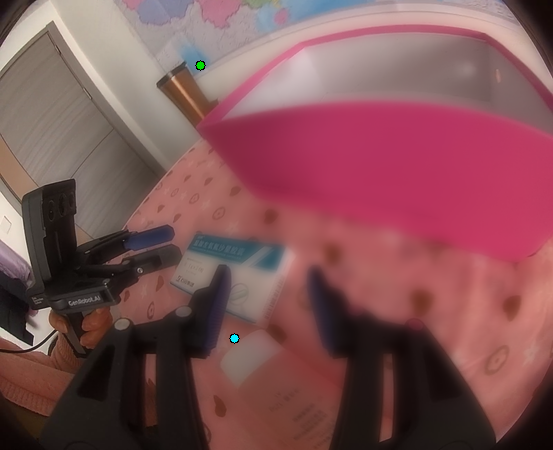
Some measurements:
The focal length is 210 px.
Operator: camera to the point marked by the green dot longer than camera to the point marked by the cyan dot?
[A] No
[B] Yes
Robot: [B]
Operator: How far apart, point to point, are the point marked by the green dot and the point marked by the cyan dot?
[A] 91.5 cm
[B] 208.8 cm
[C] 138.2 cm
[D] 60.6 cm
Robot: [D]
